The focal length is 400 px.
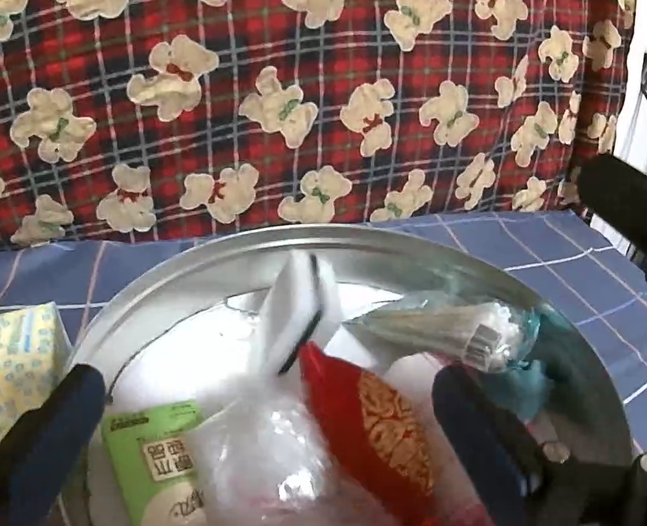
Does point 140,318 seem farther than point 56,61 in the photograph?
No

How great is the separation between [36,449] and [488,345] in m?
0.193

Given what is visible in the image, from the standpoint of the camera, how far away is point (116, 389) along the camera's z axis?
18.6cm

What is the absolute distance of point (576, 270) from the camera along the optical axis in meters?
0.392

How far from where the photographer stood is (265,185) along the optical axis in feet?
1.241

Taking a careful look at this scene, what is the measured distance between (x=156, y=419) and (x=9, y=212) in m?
0.276

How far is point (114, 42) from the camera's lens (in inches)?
9.50

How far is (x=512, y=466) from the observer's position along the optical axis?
68mm

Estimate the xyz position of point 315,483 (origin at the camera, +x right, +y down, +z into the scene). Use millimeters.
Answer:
(-1, 77, 124)

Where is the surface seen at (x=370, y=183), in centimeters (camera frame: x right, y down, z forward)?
(5.1, -8.4, 41.7)

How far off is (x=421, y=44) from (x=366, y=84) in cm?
7.5

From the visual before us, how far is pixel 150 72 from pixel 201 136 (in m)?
0.074

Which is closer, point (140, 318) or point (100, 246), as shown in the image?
point (140, 318)

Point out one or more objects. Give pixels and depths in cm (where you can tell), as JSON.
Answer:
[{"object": "red pouch", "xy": [382, 435], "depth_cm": 14.1}, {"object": "clear plastic bag", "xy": [279, 467]}, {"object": "green tissue pack", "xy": [156, 467], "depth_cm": 13.8}, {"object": "red plaid bear quilt", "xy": [214, 41], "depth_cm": 27.6}, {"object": "round metal basin", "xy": [214, 260], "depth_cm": 23.8}, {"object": "white sponge", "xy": [298, 318]}]

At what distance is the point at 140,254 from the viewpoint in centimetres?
32.8

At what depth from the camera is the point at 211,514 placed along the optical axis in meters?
0.124

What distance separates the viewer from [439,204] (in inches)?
18.19

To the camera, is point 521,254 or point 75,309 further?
point 521,254
